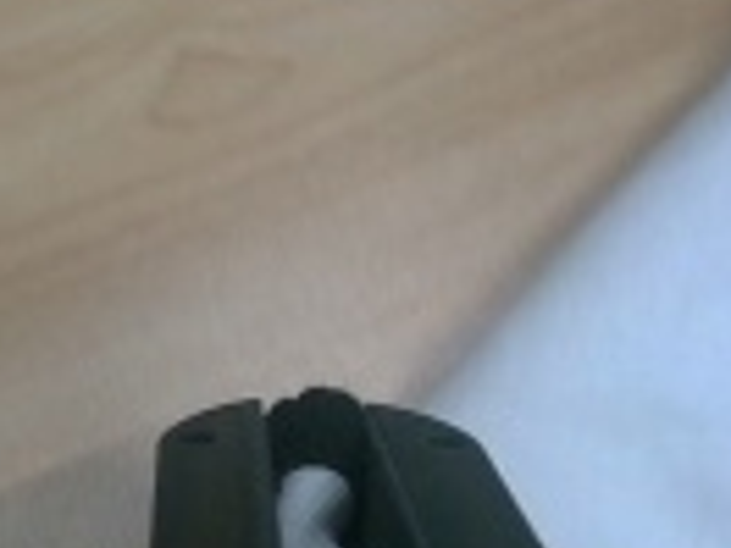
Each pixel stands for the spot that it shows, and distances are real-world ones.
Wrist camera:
How far apart, point to point, are pixel column 318, row 495 and pixel column 179, row 362? Answer in a sentence.
=> The 3D distance between pixel column 318, row 495 and pixel column 179, row 362 comes to 34 mm.
How far apart, point to point, are pixel column 41, row 539 and pixel column 80, row 357? Answer in a sentence.
=> The 3D distance between pixel column 41, row 539 and pixel column 80, row 357 comes to 21 mm.
How far apart, point to point, are pixel column 207, row 417 and pixel column 69, row 495? Answer in a sentence.
=> The 3D distance between pixel column 207, row 417 and pixel column 69, row 495 comes to 16 mm.
Camera distance of pixel column 85, row 545? Answer in a sentence.
=> The camera sees pixel column 85, row 545 at a depth of 110 mm.
Range to pixel column 207, row 417? Answer in a sentence.
=> Pixel column 207, row 417 is at a depth of 111 mm.
Range to pixel column 80, row 357? Answer in a sentence.
=> The distance between the camera and pixel column 80, row 357 comes out to 122 mm.
